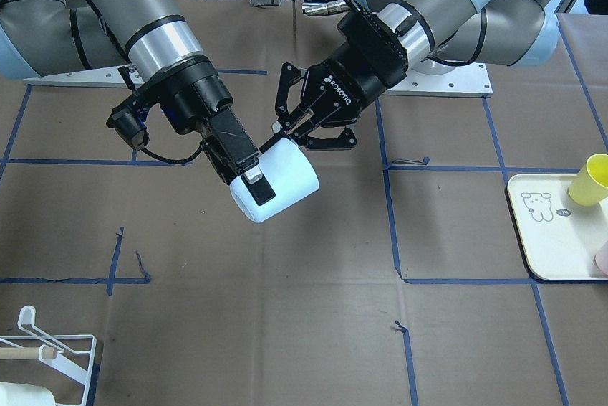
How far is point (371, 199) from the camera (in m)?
0.95
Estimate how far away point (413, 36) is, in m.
0.56
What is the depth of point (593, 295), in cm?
87.0
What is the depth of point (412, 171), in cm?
98.2
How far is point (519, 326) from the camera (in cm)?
83.4
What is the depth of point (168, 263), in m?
0.86
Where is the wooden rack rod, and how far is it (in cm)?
(38, 351), 60.7 cm
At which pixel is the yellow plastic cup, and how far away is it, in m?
(604, 176), 0.938 m
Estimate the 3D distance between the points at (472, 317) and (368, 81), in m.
0.48
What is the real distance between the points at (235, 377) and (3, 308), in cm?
39.6
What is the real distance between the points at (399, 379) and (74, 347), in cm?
50.8
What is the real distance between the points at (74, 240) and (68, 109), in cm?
30.8
